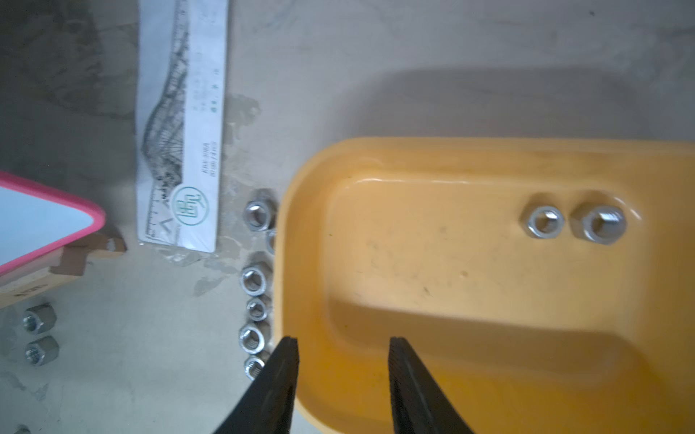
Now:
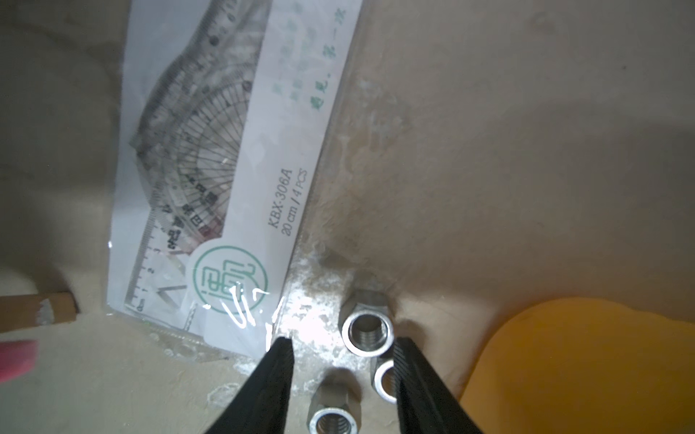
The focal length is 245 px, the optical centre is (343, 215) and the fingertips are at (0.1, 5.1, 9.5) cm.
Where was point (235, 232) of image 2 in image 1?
[188, 178]
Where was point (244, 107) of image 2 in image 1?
[183, 120]
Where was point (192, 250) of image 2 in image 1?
[171, 193]
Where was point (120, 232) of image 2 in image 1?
[141, 196]
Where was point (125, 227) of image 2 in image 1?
[142, 193]
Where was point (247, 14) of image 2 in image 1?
[180, 81]
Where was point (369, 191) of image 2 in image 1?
[249, 146]
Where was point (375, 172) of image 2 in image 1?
[249, 136]
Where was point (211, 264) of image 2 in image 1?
[180, 198]
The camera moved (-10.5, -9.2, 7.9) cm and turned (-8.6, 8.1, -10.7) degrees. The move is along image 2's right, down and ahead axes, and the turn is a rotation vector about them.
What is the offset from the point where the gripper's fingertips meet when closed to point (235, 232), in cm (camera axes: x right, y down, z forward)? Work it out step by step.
In image 1: (188, 178)
Lens distortion: small
Without the rotation = (188, 178) rotated by (8.6, -8.1, 10.7) degrees = (141, 96)
Disparity in y = 96 - 232 = -136 px
Pixels from centre = 96 - 215 = -119 px
Depth = (focal length · move down - pixels from centre · move ahead) / disparity = (245 · (-9.2) - (-119) · 7.9) / (-136) = (-2254 - (-940.1)) / (-136) = -1313.9 / (-136) = 9.7 cm
Right of the camera = (x - centre x) · depth / focal length = (235 - 343) · 9.7 / 245 = -4.3 cm
Down from the camera = (y - centre y) · depth / focal length = (232 - 215) · 9.7 / 245 = 0.7 cm
Offset = (right, down, depth) - fingertips = (-4.3, 0.7, 9.7) - (0.1, 5.1, 9.5) = (-4.4, -4.4, 0.2) cm
Would closing now pinch that exact spot? no
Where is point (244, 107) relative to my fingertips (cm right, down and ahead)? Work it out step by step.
In image 1: (183, 120)
Lens distortion: small
Without the rotation = (183, 120) rotated by (8.6, -8.1, 10.7) degrees = (140, 22)
Disparity in x = 140 - 244 = -104 px
Pixels from centre = 140 - 343 = -203 px
Depth = (focal length · move right - pixels from centre · move ahead) / disparity = (245 · (-10.5) - (-203) · 7.9) / (-104) = (-2572.5 - (-1603.7)) / (-104) = -968.8 / (-104) = 9.3 cm
Right of the camera ≈ -3.8 cm
Down from the camera ≈ -3.9 cm
Offset = (right, down, depth) - fingertips = (-3.8, -3.9, 9.3) - (0.1, 5.1, 9.5) = (-3.9, -9.0, -0.2) cm
Would closing now pinch that exact spot? no
